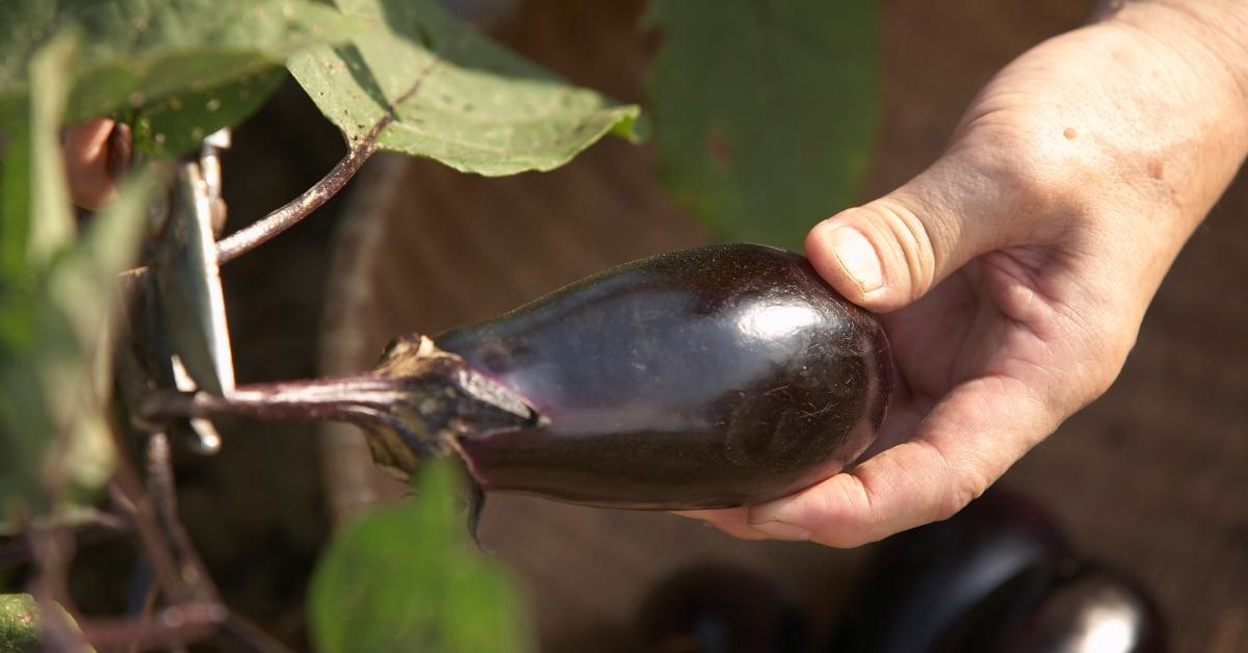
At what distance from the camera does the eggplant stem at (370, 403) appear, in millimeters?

442 millimeters

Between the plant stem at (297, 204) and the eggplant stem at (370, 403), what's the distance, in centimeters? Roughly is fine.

7 centimeters

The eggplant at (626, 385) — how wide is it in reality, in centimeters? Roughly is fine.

6 centimeters

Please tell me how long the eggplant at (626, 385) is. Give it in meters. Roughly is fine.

0.20 meters

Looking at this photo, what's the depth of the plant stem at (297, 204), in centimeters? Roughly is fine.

48 centimeters

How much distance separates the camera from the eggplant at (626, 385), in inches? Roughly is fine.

18 inches

